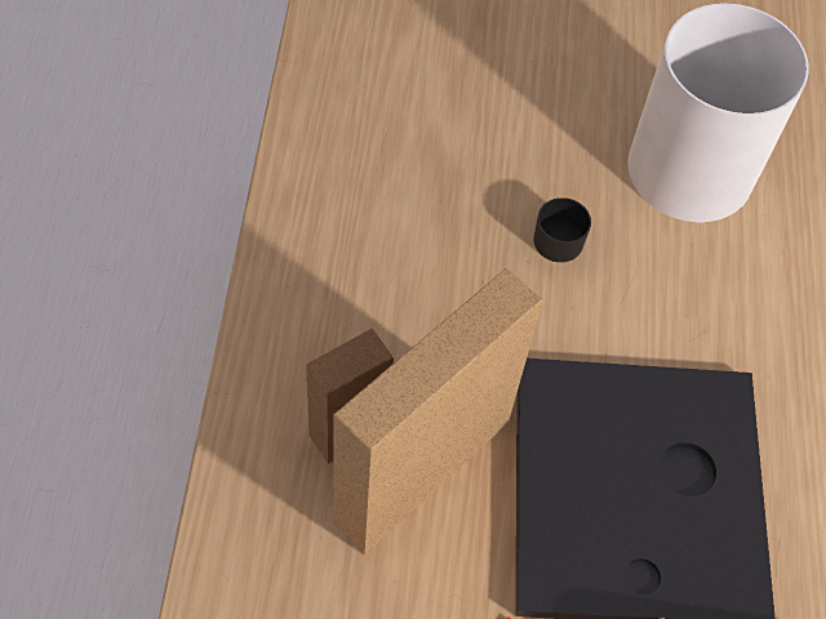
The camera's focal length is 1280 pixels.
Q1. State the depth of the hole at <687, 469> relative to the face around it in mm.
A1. 7 mm

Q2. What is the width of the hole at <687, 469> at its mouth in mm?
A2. 41 mm

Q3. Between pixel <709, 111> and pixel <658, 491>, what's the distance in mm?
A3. 272 mm

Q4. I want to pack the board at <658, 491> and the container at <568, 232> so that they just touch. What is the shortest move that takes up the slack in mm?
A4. 93 mm

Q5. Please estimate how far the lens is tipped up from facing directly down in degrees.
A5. 30 deg

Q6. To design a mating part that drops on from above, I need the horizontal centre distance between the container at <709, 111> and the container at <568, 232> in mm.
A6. 135 mm

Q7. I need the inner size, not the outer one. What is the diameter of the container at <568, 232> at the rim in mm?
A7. 39 mm

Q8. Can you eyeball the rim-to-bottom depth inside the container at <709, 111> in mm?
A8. 136 mm

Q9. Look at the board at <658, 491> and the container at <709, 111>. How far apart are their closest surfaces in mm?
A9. 140 mm

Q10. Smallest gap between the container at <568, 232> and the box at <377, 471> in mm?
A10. 132 mm

